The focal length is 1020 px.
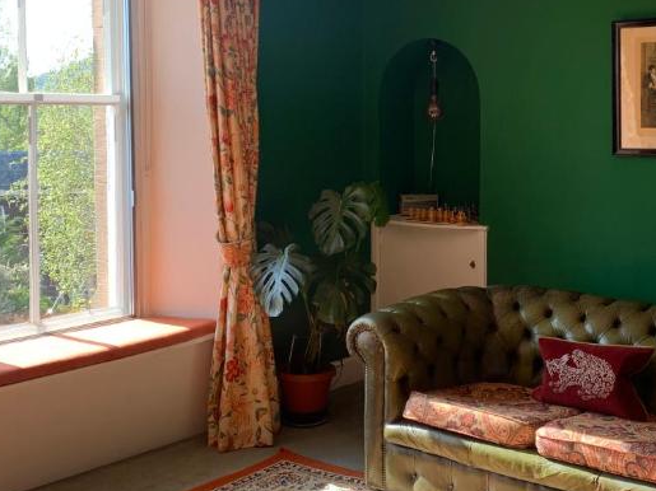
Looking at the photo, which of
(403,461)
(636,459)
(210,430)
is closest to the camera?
(636,459)

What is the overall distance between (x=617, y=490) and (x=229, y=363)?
2.15 m

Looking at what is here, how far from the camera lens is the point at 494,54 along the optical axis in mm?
5292

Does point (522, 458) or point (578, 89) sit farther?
point (578, 89)

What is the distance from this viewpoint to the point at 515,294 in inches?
187

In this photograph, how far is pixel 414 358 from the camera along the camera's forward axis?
439cm

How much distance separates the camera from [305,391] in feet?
17.6

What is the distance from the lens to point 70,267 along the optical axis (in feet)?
17.0

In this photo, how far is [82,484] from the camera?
473 cm

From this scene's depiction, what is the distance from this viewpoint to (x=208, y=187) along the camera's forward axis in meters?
5.23

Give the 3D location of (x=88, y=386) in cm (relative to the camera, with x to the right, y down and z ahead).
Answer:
(-106, 62, 478)

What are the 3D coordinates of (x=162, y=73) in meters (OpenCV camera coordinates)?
(-0.83, -0.88, 5.25)

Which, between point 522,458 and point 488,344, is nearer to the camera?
point 522,458

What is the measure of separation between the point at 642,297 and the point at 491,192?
1023mm

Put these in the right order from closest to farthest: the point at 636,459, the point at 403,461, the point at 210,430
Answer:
the point at 636,459
the point at 403,461
the point at 210,430

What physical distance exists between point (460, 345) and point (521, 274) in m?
0.89

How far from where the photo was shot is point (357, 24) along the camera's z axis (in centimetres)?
588

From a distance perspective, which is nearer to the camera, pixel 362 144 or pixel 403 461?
pixel 403 461

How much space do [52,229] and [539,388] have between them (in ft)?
7.97

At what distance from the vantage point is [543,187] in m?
5.17

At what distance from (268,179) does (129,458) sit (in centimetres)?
155

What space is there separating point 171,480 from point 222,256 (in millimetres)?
1112

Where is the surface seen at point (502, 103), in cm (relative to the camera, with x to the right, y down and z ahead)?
(92, -75, 528)
